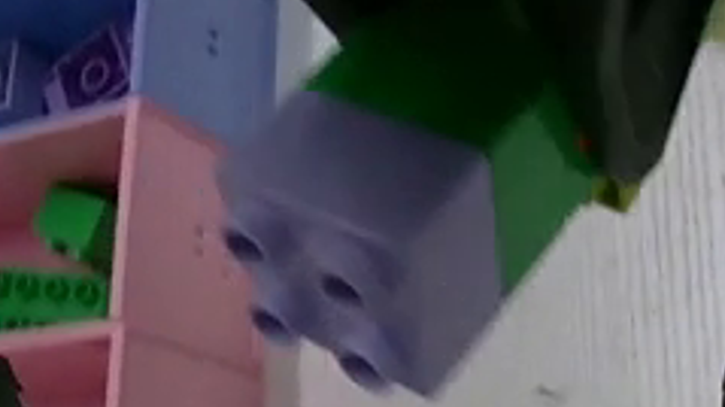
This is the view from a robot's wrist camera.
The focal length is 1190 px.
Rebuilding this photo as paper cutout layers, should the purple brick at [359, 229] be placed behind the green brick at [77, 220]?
no
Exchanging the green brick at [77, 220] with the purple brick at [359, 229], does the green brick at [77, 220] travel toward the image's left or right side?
right
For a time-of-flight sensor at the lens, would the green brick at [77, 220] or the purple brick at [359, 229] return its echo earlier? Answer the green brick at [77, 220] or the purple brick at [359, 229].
the purple brick
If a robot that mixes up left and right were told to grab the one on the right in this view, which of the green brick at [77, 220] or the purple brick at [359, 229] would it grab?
the green brick
